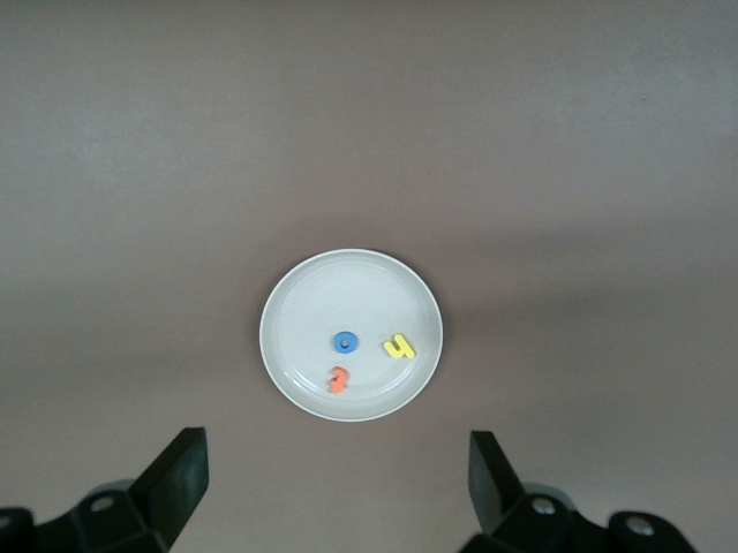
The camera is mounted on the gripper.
Is there a beige plate in view?
=> Yes.
